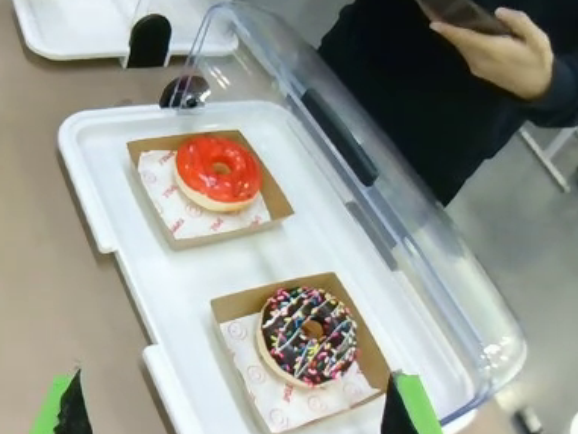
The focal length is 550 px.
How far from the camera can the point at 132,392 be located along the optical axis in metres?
0.417

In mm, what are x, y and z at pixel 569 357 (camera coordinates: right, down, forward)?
(1244, 593, 2149)

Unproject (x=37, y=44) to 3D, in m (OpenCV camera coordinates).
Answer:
(-0.303, -0.215, 0.603)

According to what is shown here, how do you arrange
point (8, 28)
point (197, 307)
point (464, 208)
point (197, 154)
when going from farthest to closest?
point (464, 208)
point (8, 28)
point (197, 154)
point (197, 307)

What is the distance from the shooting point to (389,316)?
570 mm

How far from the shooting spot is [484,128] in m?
0.751

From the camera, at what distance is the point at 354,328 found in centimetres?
49.6

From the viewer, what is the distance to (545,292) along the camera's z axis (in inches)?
92.33

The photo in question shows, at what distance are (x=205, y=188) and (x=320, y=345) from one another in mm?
194

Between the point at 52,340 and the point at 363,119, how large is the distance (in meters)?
0.314

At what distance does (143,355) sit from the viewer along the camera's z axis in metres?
0.442

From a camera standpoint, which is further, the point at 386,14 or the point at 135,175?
the point at 386,14

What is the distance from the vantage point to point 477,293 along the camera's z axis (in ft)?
1.226

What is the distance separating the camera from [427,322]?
0.570 meters

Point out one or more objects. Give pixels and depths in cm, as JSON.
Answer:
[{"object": "chocolate sprinkled donut", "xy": [307, 331], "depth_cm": 47.5}, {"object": "red-glazed donut", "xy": [219, 172], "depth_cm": 56.8}]

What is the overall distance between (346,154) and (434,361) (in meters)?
0.277

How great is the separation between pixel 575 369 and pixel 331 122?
2.228 m

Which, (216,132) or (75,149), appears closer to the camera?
(75,149)
